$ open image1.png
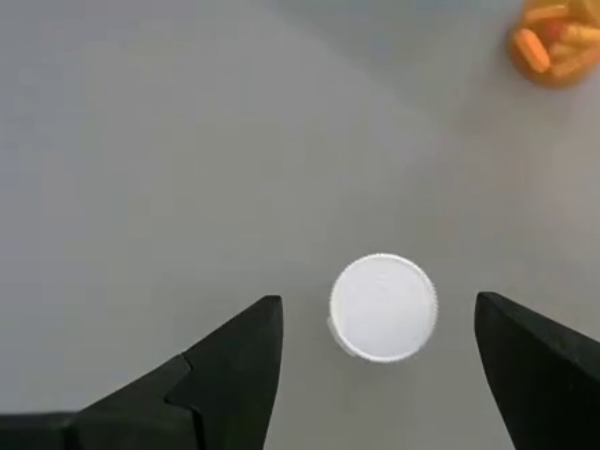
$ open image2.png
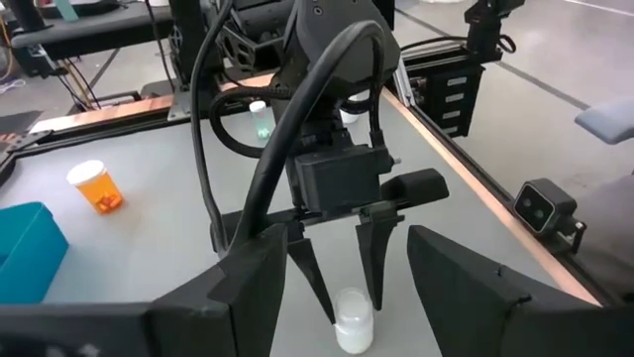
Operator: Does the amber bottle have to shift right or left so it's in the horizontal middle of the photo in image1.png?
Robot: Left
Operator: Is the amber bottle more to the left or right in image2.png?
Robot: Left
